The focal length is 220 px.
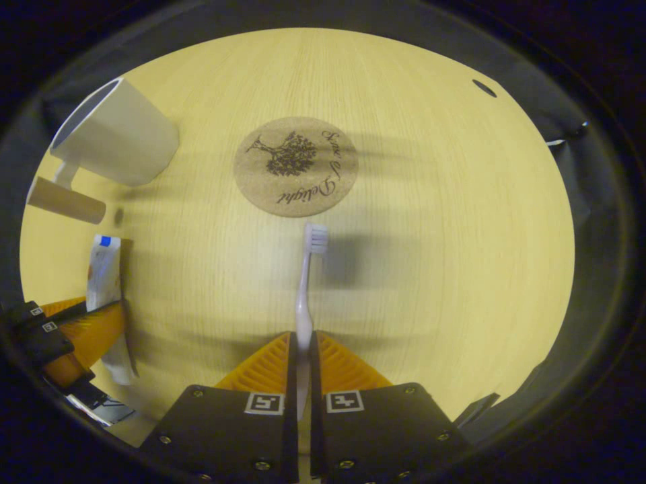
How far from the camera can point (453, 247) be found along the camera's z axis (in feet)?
0.49

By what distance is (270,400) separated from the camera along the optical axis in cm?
6.1

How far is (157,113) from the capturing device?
10.0 centimetres

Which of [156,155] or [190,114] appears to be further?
[190,114]

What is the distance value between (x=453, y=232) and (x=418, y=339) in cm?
9.9

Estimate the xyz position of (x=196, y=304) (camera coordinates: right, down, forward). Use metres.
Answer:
(-0.093, 0.052, 0.135)

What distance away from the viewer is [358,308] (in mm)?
142

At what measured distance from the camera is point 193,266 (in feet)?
0.45

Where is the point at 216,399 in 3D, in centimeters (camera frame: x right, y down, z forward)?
(-3.9, 7.0, 5.5)

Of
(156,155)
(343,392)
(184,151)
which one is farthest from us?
(184,151)

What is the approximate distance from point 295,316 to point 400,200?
0.12 metres

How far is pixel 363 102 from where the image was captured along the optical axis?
0.16m

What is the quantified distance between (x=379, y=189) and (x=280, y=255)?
89mm

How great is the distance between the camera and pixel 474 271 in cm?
15.0

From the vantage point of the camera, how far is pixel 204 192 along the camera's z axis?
0.14m

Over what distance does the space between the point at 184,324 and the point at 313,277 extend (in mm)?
112

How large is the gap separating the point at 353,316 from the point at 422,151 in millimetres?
160

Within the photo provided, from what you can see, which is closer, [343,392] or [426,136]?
[343,392]

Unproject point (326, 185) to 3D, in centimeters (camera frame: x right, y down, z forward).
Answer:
(0.3, -4.4, 14.5)

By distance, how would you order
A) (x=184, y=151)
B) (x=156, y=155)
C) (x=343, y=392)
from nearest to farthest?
(x=343, y=392)
(x=156, y=155)
(x=184, y=151)

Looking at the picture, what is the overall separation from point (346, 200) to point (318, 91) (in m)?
0.13

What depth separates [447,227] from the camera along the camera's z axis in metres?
0.15
